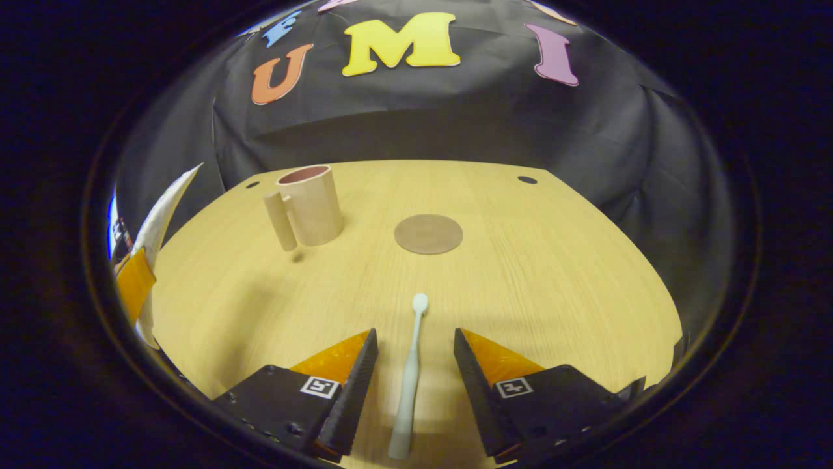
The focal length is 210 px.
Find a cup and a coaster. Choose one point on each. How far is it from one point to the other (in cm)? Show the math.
Cup: at (302, 206), depth ~ 21.7 cm
Coaster: at (426, 233), depth ~ 27.7 cm
Difference in the image plane ~ 15.2 cm
Depth difference = 27.7 - 21.7 = 6.0 cm
Distance = sqrt(difference in the image plane**2 + depth difference**2) = sqrt(15.2**2 + 6.0**2) = 16.3 cm
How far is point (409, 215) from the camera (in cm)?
32.0
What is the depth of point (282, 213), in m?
0.18
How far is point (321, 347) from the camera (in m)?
0.15
